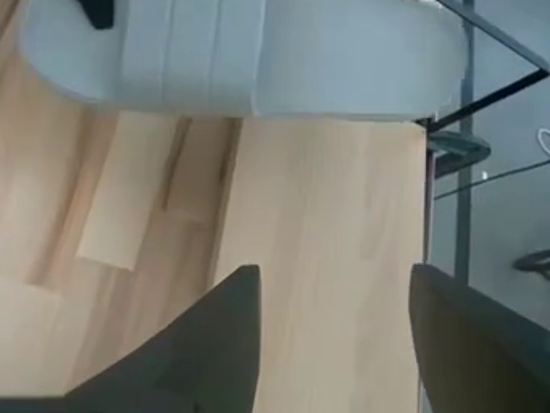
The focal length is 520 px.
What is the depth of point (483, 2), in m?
2.28
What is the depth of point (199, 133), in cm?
43.4
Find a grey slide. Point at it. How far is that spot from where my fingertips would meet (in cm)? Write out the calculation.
Where the fingertips would meet: pixel (344, 281), depth ≈ 10.9 cm
Grey slide: pixel (249, 36), depth ≈ 27.6 cm
Ahead = object depth - fingertip depth = 27.6 - 10.9 = 16.7 cm
Right of the fingertips ≈ -3.4 cm
Down from the fingertips ≈ -10.1 cm
Distance = √(ahead² + right² + down²) = √(16.7² + (-3.4)² + (-10.1)²) = 19.8 cm
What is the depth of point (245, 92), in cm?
28.3
